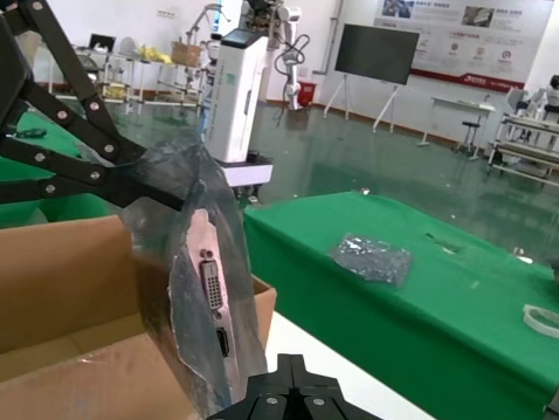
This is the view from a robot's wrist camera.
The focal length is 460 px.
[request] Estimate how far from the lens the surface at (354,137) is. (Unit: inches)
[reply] I'd estimate 253.7 in.
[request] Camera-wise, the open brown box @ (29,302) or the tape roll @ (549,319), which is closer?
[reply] The open brown box is closer.
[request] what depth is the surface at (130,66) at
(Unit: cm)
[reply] About 535.4 cm.
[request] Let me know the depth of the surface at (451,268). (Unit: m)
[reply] Its depth is about 1.127 m.
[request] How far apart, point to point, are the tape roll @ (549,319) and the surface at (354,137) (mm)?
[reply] Looks like 5655 mm.
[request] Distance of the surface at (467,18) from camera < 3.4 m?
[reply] No.
